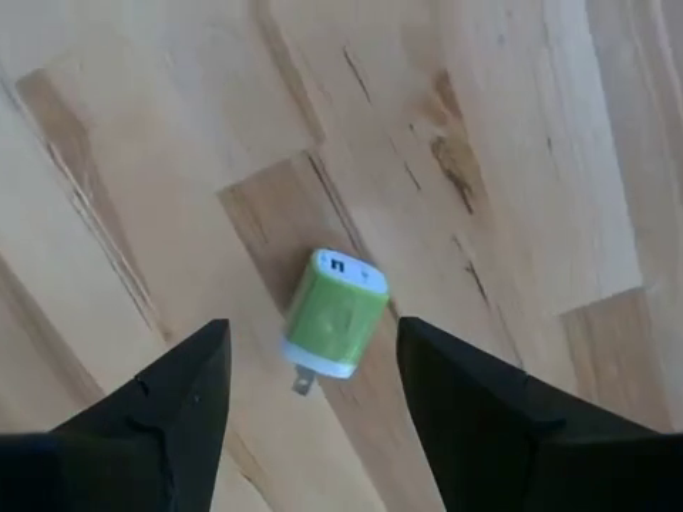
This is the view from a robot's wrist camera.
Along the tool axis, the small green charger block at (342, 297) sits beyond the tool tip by 0.039 meters.
